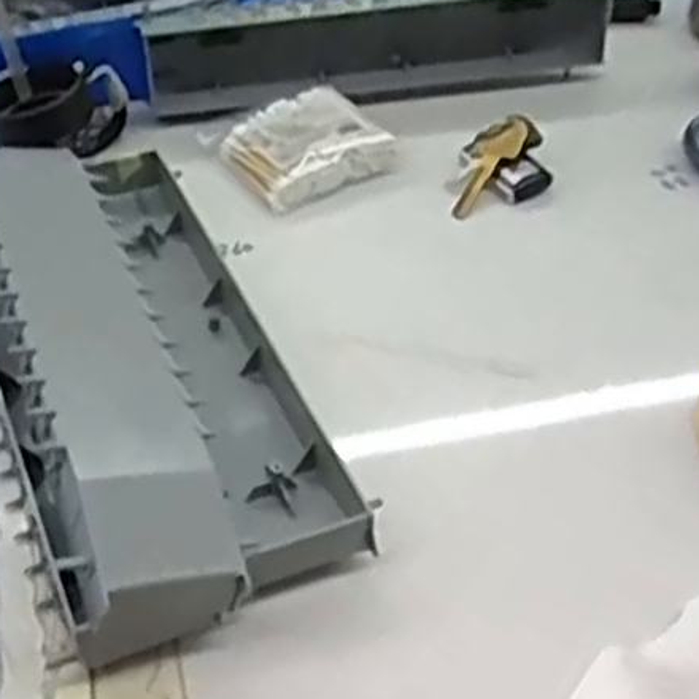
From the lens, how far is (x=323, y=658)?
445 millimetres

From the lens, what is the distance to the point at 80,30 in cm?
72.5

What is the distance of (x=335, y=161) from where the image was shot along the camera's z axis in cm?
67.1

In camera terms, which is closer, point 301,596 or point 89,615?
point 89,615

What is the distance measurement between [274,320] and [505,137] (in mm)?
203

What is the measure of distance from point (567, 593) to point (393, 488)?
0.087 meters

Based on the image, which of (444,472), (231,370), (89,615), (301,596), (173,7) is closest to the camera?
(89,615)

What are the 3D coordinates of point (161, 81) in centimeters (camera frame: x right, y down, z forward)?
(-12.8, -18.2, 73.6)

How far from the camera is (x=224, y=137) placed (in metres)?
0.708

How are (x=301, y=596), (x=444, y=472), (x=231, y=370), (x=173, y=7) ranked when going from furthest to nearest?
(x=173, y=7), (x=231, y=370), (x=444, y=472), (x=301, y=596)

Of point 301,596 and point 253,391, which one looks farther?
point 253,391

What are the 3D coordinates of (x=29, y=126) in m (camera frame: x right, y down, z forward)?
(-0.199, -0.139, 0.666)

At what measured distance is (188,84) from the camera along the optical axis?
2.487 feet

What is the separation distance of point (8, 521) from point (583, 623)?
25.3 centimetres

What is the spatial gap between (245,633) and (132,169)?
326 millimetres

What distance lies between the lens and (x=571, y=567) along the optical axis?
492 millimetres

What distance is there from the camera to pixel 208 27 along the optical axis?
2.350ft

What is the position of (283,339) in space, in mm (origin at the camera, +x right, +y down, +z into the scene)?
(-36, -6, 586)

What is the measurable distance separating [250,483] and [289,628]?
74 millimetres

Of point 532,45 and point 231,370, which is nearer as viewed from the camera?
point 231,370

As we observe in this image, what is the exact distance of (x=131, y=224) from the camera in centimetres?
64.2

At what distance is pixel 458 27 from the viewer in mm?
768

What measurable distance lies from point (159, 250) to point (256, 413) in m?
0.149
